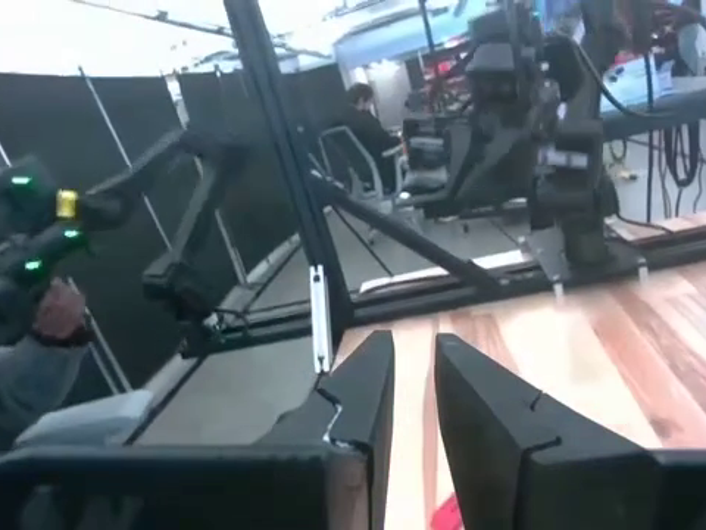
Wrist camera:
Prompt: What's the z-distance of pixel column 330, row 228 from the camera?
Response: Around 68.0 centimetres

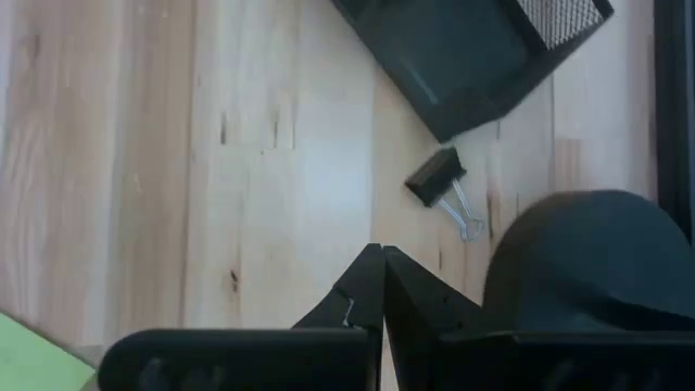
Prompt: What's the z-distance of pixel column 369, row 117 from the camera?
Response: Around 20.4 centimetres

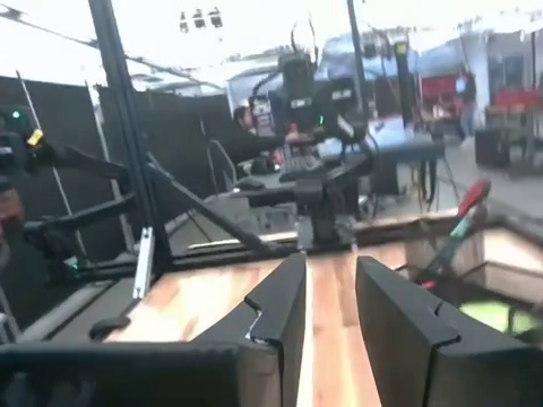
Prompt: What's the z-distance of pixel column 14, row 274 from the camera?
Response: Around 256.6 centimetres

